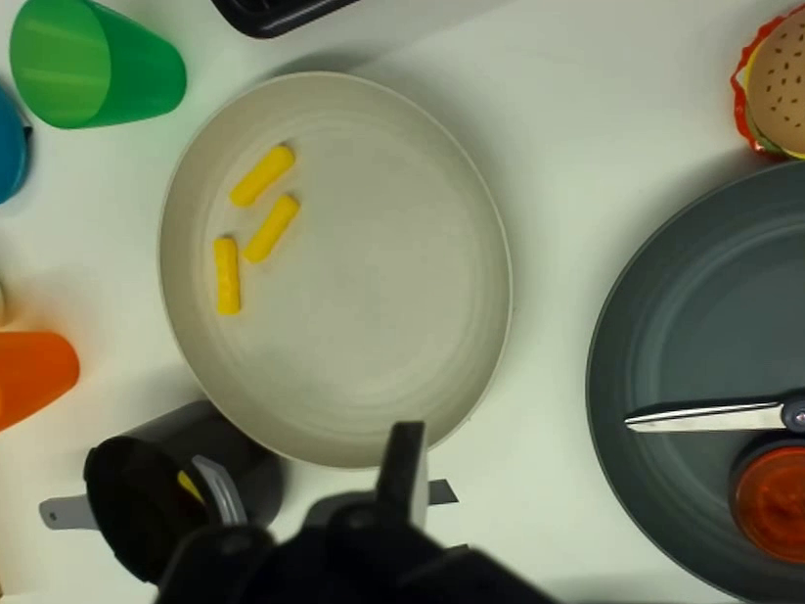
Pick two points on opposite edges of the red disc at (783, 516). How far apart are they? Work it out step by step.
True span ≈ 6.7 cm
Edges: (766, 451), (796, 563)
Span in pixels = √((796 − 766)² + (563 − 451)²) = 116 px
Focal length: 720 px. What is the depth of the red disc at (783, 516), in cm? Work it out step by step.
Distance = focal length × true span ÷ span in pixels = 720 × 6.7 ÷ 116 = 41.6 cm
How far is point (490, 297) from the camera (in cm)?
44.1
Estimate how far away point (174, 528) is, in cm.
47.4
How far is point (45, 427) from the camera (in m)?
0.603
